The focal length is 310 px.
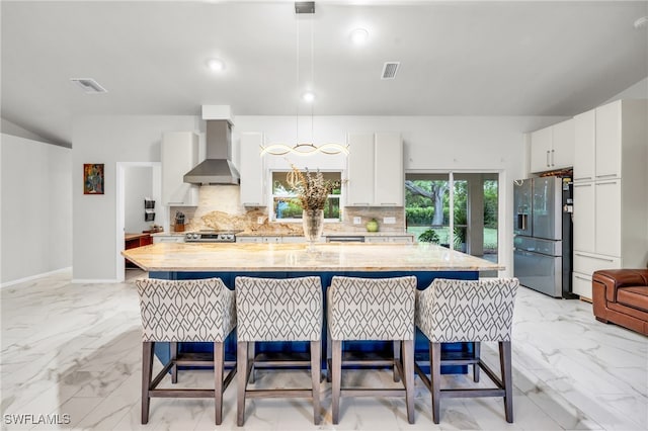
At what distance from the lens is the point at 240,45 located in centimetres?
364

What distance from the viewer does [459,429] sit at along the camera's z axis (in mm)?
1765

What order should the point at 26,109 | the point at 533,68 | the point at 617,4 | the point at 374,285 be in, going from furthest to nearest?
the point at 26,109 → the point at 533,68 → the point at 617,4 → the point at 374,285

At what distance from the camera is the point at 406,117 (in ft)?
17.0

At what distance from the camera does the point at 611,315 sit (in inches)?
128

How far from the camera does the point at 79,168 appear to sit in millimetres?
5227

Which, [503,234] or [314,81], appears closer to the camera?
[314,81]

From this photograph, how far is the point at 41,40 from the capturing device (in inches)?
143

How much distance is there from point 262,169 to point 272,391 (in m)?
3.62

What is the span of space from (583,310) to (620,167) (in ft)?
5.75

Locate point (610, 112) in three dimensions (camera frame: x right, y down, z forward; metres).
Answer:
(3.44, -1.23, 3.76)

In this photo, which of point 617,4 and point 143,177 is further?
point 143,177

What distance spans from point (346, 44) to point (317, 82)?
820 mm

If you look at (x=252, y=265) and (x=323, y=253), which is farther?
(x=323, y=253)

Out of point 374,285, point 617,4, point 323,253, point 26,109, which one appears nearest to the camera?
point 374,285

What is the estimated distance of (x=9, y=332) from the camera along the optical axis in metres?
3.16

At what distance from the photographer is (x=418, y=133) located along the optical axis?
5.19 meters

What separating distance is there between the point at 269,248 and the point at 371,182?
2.53m

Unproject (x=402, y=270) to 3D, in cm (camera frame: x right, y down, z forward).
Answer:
(48, 34, 190)

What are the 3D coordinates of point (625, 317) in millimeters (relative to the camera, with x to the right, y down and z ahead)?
(2993, 1011, 3107)

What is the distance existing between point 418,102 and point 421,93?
234 millimetres

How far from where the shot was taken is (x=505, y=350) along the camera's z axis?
1815mm

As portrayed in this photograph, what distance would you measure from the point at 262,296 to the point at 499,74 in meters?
4.28
